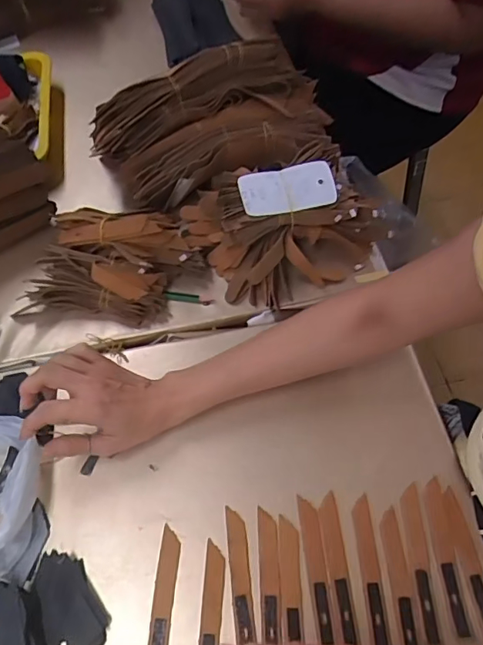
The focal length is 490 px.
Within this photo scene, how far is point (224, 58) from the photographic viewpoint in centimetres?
60.7

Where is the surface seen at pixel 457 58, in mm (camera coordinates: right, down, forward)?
(343, -417, 798)

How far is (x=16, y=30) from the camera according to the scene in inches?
34.53

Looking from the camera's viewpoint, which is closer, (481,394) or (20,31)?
(20,31)

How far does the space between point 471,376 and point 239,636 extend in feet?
3.434

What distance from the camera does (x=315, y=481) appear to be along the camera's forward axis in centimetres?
45.9

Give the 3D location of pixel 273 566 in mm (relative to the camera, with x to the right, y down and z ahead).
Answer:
(28, 210, 422)

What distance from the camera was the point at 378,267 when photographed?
1.889ft

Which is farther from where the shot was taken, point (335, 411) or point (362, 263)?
point (362, 263)

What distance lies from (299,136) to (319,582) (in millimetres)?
496

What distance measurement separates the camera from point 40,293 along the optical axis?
54.2 centimetres

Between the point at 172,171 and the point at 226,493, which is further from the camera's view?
the point at 172,171

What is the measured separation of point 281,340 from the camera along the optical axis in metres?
0.462

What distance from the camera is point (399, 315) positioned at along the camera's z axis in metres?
0.424

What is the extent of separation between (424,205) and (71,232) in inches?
48.36

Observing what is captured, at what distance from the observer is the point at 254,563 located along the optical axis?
16.64 inches

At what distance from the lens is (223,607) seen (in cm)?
40.9

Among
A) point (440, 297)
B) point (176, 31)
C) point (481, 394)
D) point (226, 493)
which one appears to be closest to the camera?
point (440, 297)

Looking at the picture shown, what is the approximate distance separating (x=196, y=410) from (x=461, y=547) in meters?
0.259

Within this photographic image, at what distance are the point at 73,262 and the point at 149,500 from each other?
0.880 ft

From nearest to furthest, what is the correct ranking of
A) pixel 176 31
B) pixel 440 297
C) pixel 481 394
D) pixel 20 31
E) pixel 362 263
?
pixel 440 297
pixel 362 263
pixel 176 31
pixel 20 31
pixel 481 394

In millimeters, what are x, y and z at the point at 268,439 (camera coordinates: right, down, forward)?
(26, 114, 477)

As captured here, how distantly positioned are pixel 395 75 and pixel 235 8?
28.5cm
